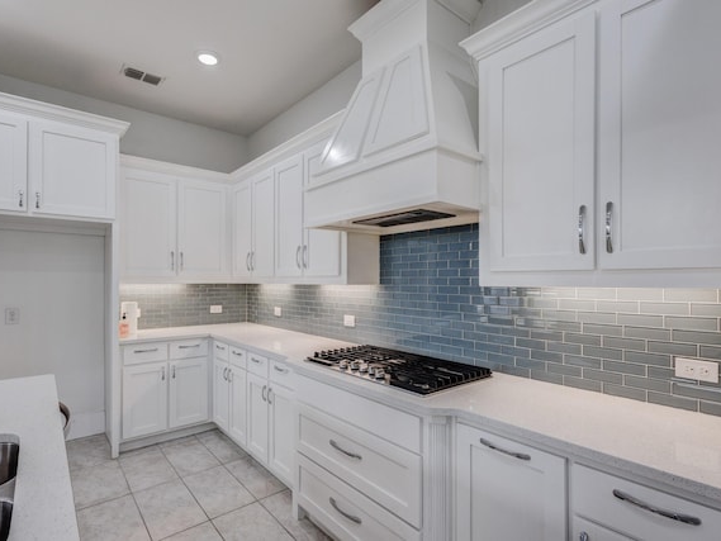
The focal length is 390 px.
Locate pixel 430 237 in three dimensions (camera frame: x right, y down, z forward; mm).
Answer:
(435, -207, 2478)

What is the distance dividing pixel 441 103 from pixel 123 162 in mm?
2849

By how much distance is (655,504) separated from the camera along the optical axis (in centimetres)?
111

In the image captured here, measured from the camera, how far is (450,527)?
1.61m

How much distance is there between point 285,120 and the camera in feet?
12.8

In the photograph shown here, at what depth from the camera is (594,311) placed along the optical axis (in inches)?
69.9

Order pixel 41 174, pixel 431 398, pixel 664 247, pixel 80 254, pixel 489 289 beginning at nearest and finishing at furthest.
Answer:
pixel 664 247 < pixel 431 398 < pixel 489 289 < pixel 41 174 < pixel 80 254

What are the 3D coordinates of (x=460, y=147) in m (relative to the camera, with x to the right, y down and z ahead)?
(0.44, -0.54, 1.75)

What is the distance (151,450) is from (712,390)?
3.69 m

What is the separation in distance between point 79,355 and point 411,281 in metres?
3.09

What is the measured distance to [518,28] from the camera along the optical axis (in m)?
1.67

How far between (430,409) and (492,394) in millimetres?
339

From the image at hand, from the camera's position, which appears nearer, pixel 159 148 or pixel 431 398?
pixel 431 398

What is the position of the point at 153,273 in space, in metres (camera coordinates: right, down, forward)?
(-1.88, 0.02, 3.49)

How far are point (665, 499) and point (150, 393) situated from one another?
3.42 m

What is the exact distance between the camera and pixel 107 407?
3.49 m

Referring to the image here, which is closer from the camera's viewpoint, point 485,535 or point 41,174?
point 485,535

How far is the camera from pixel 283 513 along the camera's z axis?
2413 millimetres

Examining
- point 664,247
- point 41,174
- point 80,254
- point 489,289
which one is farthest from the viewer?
point 80,254

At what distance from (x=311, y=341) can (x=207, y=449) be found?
51.5 inches

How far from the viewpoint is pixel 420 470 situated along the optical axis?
164cm

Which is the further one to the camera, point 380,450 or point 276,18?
point 276,18

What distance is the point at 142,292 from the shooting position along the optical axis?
3.71 metres
